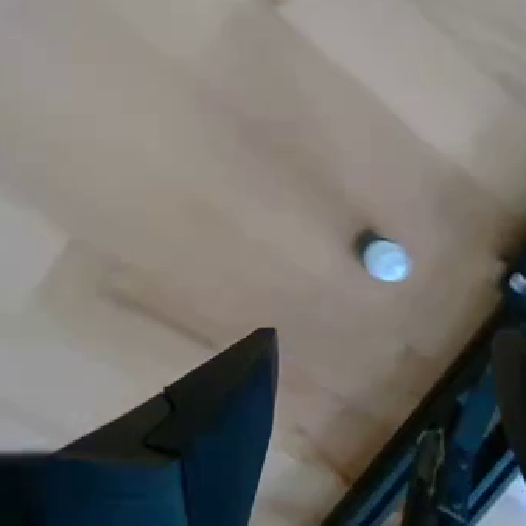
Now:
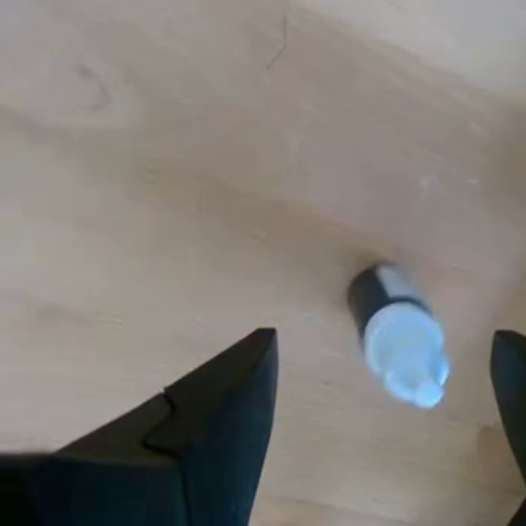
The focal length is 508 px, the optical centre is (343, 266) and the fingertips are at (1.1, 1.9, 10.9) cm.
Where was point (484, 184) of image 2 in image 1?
[435, 204]
